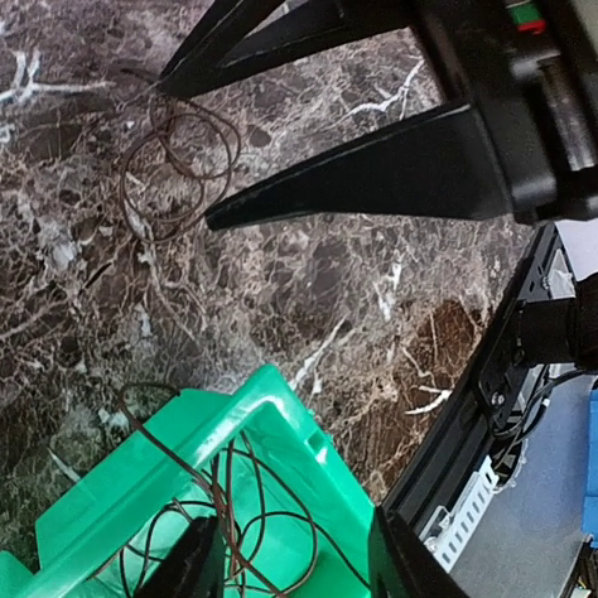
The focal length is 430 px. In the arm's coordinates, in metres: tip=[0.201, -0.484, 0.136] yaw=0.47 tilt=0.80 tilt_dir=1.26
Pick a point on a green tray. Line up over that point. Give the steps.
Green tray: at (139, 495)
Where the gripper would land: (145, 446)
Offset right in the image ~ -0.025 m
Offset up in the image ~ 0.002 m
Image right, in the arm's axes = (cos(yaw), sin(yaw)) = (cos(0.47), sin(0.47)) = (0.892, 0.453)
Image up, in the arm's axes = (-sin(yaw), cos(yaw)) = (-0.453, 0.892)
Move = offset right * image right + offset up * image up = -0.025 * (0.892, 0.453) + 0.002 * (-0.453, 0.892) = (-0.023, -0.010) m
Target = tip + move = (0.201, -0.484) + (-0.023, -0.010) = (0.178, -0.494) m
Length of the move = sqrt((-0.023)**2 + (-0.010)**2) = 0.025 m
Lined up before moving (within 0.02 m)? 0.025 >= 0.02, so no
